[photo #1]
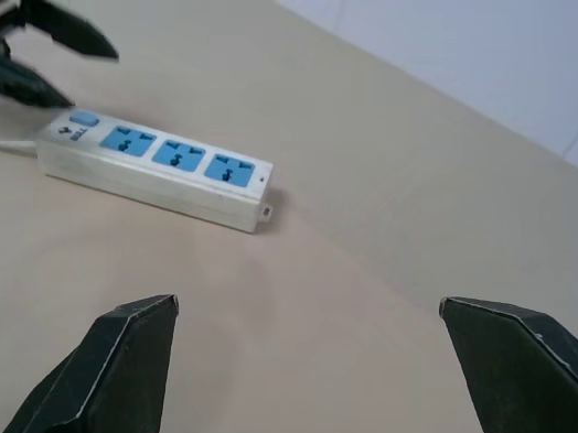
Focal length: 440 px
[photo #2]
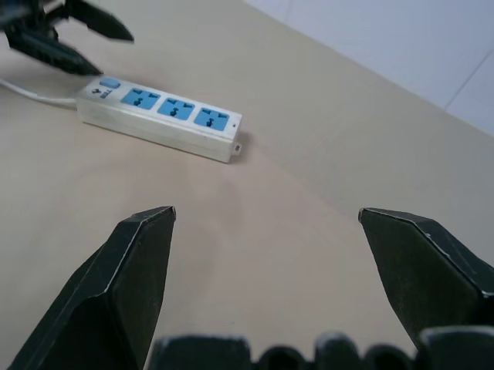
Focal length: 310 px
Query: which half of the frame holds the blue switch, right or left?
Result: left
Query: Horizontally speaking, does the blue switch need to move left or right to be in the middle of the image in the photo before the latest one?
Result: right
